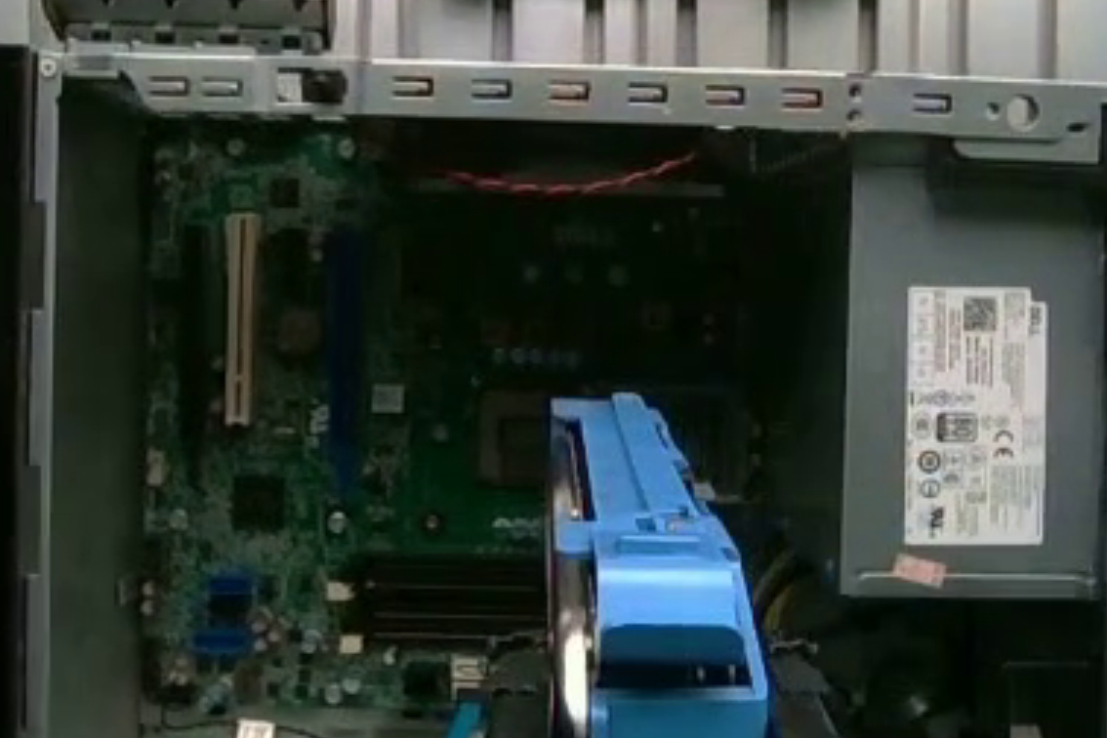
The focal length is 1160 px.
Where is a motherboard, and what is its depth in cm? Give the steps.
Pixel: (373, 314)
Opposite edges: (148, 419), (751, 425)
Size in the image = √((751 - 148)² + (425 - 419)²) = 603 px
Actual size ≈ 24.7 cm
Distance from the camera = focal length · actual size / size in the image = 1160 · 24.7 / 603 = 47.5 cm
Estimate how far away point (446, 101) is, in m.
0.325
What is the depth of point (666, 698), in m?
0.136
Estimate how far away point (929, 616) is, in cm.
49.7
